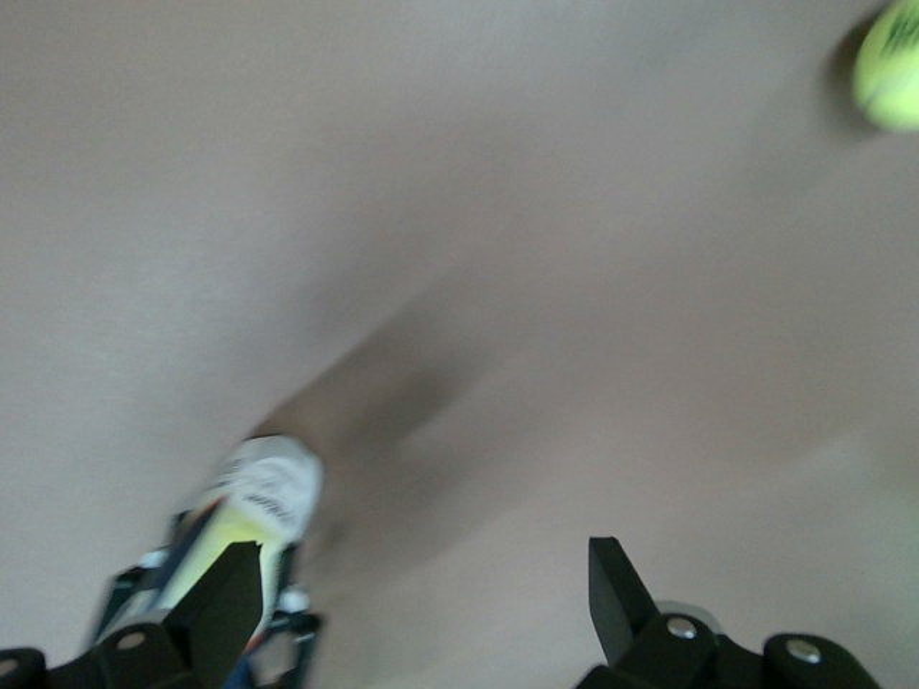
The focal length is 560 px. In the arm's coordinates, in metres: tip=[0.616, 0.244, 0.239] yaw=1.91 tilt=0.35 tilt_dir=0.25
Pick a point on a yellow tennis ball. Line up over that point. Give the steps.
Yellow tennis ball: pixel (885, 79)
Where the gripper would land: (453, 274)
Gap right in the picture ≈ 0.229 m
Gap up in the picture ≈ 0.121 m
Picture right, in the arm's axes = (cos(yaw), sin(yaw)) = (cos(1.91), sin(1.91)) = (-0.333, 0.943)
Picture up, in the arm's axes = (-sin(yaw), cos(yaw)) = (-0.943, -0.333)
Move = gap right × picture right + gap up × picture up = 0.229 × (-0.333, 0.943) + 0.121 × (-0.943, -0.333) = (-0.190, 0.176) m
Goal = tip + move = (0.616, 0.244) + (-0.190, 0.176) = (0.426, 0.420) m
Distance to move = √((-0.190)² + 0.176²) = 0.259 m
Lined up already (within 0.02 m)? 0.259 ≥ 0.02, so no
